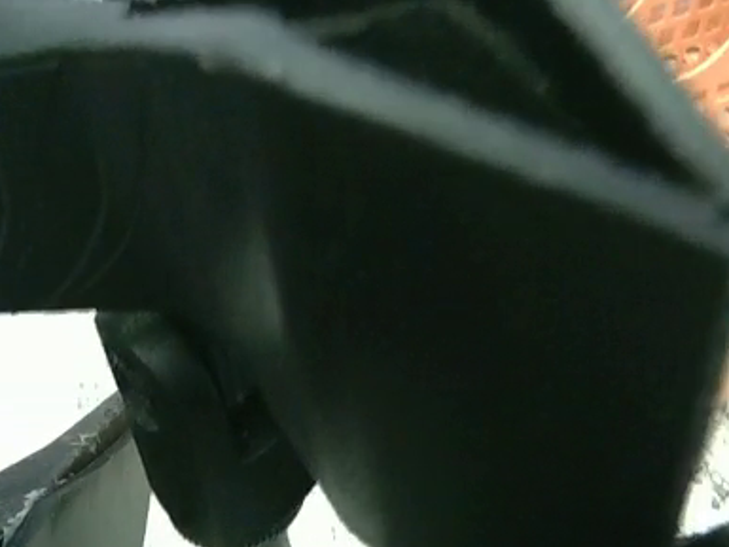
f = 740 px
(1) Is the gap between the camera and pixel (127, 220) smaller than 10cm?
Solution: yes
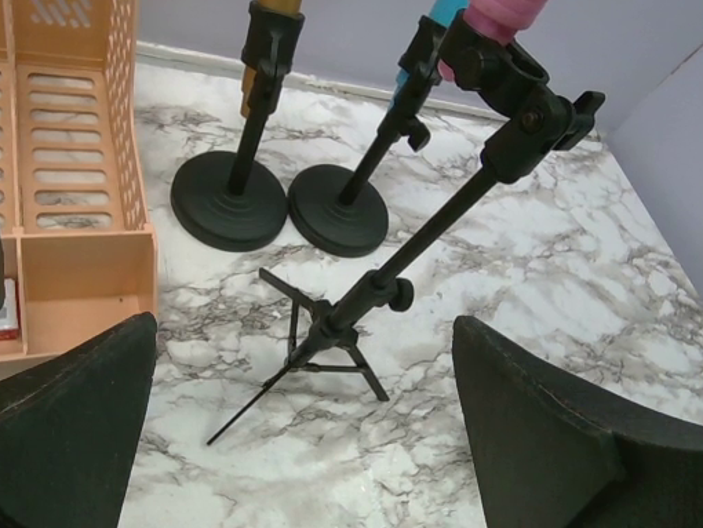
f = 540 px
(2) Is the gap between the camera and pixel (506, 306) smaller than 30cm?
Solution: no
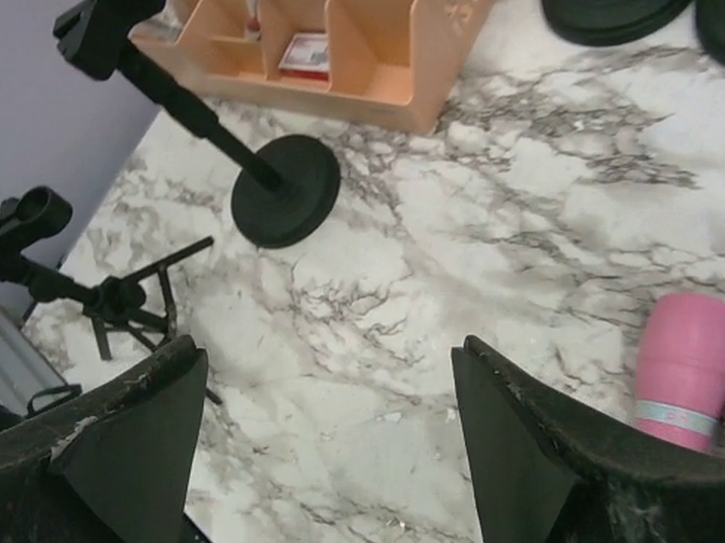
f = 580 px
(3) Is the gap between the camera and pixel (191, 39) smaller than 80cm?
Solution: yes
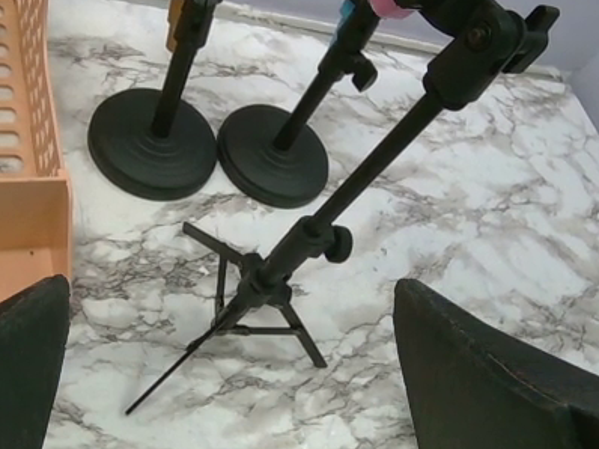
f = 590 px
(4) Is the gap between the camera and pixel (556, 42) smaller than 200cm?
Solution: yes
